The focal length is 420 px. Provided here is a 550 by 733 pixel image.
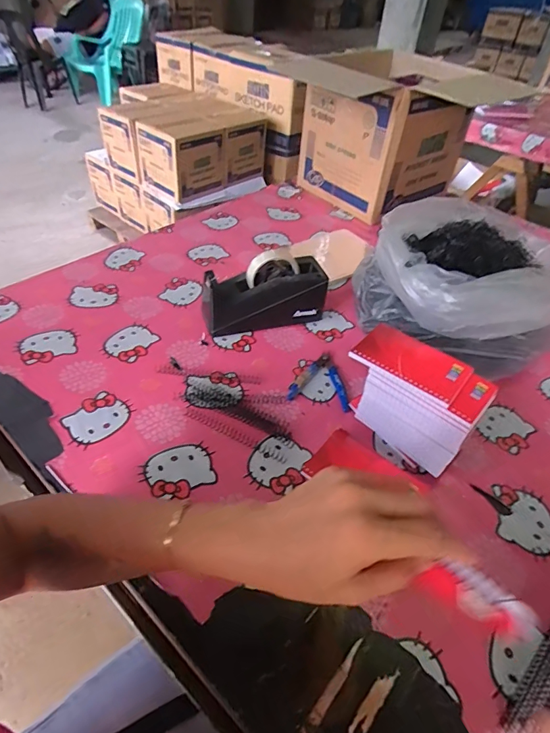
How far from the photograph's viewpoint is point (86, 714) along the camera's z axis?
49.0 centimetres

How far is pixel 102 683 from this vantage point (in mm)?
519

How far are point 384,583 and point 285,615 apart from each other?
0.204 m

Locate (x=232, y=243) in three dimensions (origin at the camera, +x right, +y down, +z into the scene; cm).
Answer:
(-9.6, -27.8, 96.3)

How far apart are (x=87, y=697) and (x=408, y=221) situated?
772mm

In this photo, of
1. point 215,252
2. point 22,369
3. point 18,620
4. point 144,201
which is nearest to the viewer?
point 22,369

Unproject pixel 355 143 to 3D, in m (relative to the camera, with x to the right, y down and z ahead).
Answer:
(0.193, -0.532, 1.015)

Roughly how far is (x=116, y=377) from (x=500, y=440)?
56.0 centimetres

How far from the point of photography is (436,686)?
39.0 centimetres

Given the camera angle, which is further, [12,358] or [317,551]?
[12,358]

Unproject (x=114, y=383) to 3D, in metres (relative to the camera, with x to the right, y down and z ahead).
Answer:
(-0.232, 0.025, 0.616)

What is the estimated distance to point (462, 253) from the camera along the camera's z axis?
25.21 inches

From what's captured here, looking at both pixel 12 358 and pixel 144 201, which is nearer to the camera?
pixel 12 358

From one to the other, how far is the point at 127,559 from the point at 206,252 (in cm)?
71.6

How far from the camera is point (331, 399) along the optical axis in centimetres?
63.3

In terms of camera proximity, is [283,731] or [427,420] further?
[427,420]

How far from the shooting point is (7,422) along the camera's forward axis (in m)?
0.553

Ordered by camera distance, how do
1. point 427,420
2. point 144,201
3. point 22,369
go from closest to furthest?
1. point 427,420
2. point 22,369
3. point 144,201

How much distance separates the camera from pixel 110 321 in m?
0.726

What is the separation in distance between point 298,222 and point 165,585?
0.888 metres

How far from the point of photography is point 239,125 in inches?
97.01

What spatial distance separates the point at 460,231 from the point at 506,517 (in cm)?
41.3

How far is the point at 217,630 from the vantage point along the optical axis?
41.1 cm
